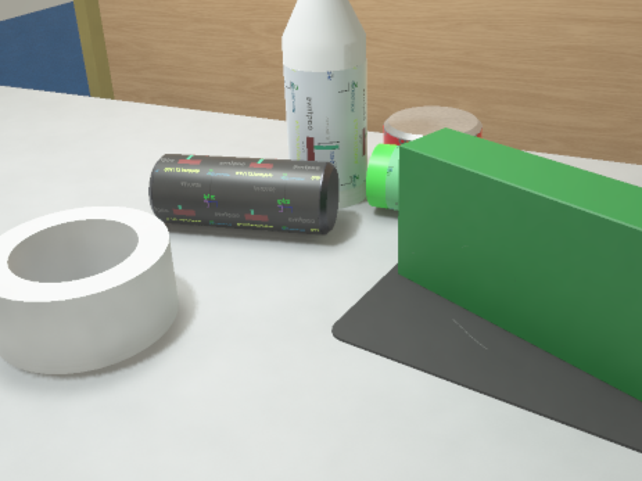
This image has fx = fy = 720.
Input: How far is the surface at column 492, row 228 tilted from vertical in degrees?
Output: 0
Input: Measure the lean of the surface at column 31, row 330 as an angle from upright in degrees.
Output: 0
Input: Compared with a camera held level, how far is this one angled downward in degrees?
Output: 29
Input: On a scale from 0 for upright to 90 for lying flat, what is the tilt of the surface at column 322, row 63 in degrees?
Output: 0
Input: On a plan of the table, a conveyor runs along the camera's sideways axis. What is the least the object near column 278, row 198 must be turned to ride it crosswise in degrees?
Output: 76
